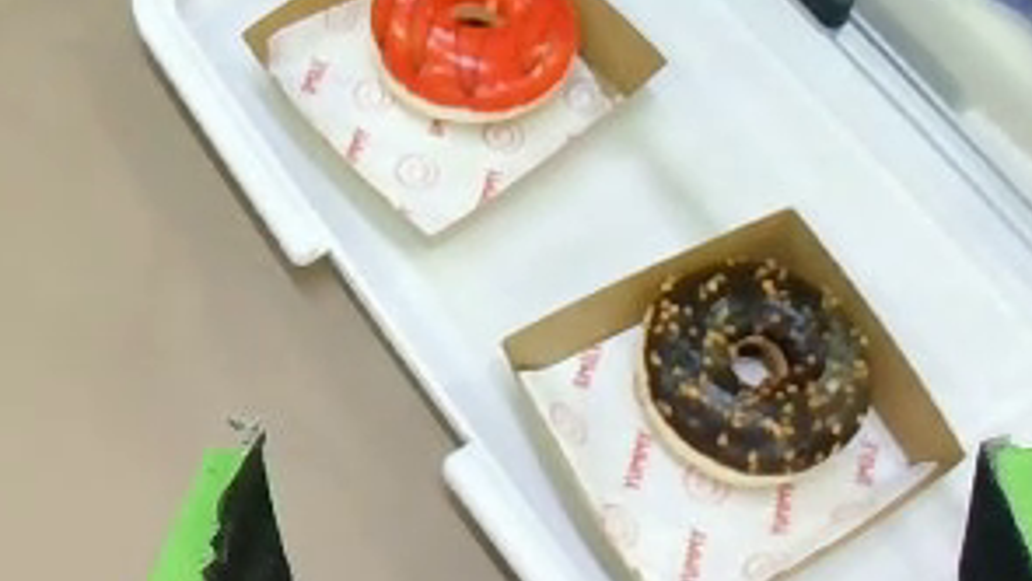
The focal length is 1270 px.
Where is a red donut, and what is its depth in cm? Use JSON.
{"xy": [474, 26], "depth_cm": 55.4}
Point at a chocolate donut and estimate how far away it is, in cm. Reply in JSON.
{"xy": [729, 316], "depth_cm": 49.5}
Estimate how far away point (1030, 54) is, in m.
0.40
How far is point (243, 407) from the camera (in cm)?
47.5
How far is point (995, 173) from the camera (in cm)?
37.3
